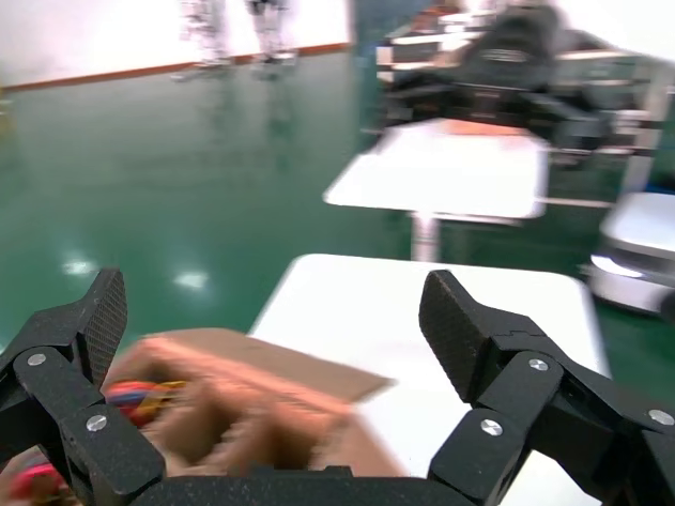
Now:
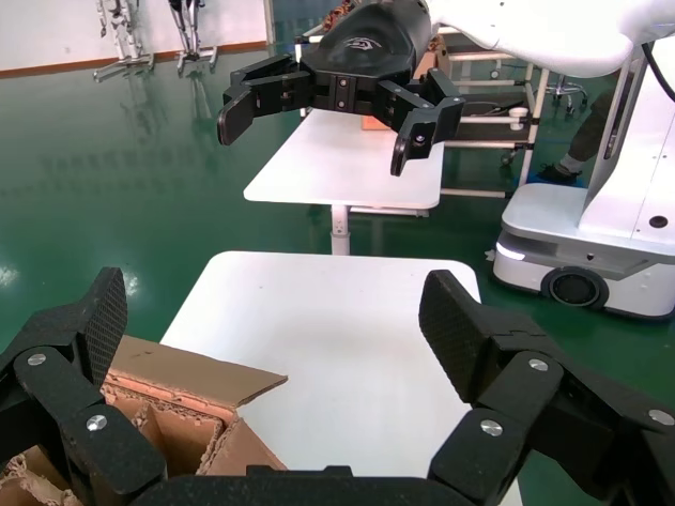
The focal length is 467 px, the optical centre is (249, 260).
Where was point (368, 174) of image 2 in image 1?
[454, 181]
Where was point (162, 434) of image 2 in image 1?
[276, 426]
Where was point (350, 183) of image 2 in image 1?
[438, 188]
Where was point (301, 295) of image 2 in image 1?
[388, 301]
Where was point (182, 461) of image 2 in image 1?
[290, 453]
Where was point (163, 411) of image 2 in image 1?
[277, 403]
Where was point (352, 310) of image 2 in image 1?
hidden
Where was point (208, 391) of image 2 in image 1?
[319, 386]
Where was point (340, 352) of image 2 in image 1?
[431, 360]
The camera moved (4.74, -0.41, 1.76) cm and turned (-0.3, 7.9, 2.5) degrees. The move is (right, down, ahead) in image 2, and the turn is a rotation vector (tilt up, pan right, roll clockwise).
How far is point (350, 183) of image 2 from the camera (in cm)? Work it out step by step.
In image 1: (438, 188)
Lens distortion: small
Without the rotation = (438, 188) rotated by (0.3, -7.9, -2.5) degrees = (364, 182)
Parallax in x = 364 - 350 = 14 px
Pixels from centre = 364 - 249 = 115 px
Depth = (focal length * move right - pixels from centre * move ahead) / parallax = (467 * 4.74 - 115 * 1.76) / 14 = (2213.58 - 202.4) / 14 = 2011.18 / 14 = 143.7 cm
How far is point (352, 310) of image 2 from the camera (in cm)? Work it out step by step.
In image 1: hidden, so can't triangulate
Estimated depth: about 89.4 cm
